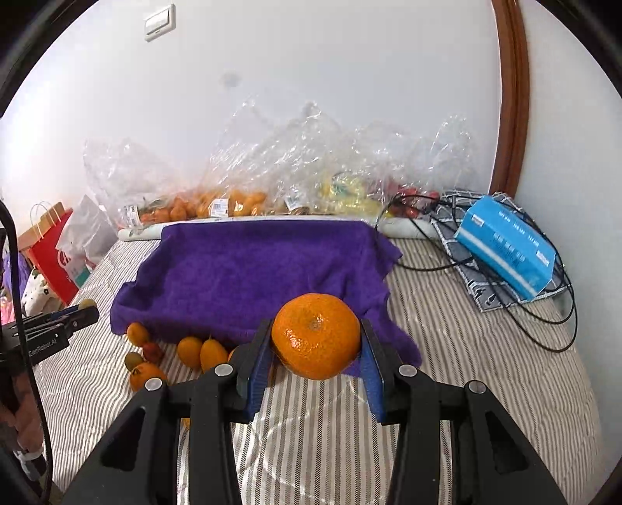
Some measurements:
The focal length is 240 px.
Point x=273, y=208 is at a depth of 0.412m.
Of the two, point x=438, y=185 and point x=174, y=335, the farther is point x=438, y=185.
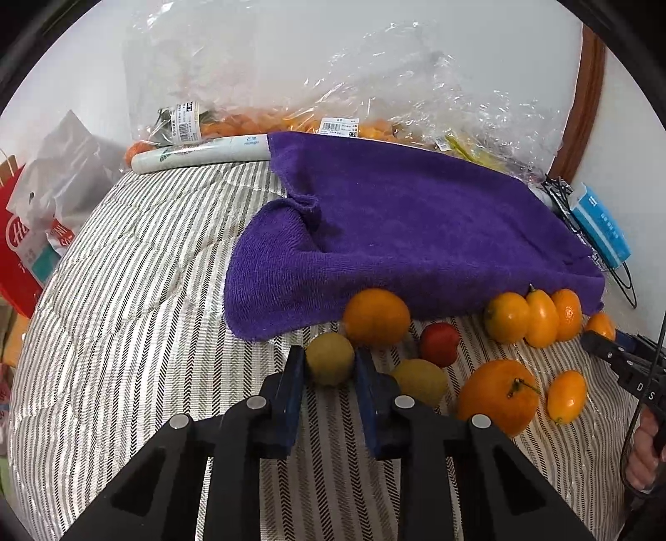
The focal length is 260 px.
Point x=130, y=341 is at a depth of 0.119m.
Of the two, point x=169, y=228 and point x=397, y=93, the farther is point x=397, y=93.
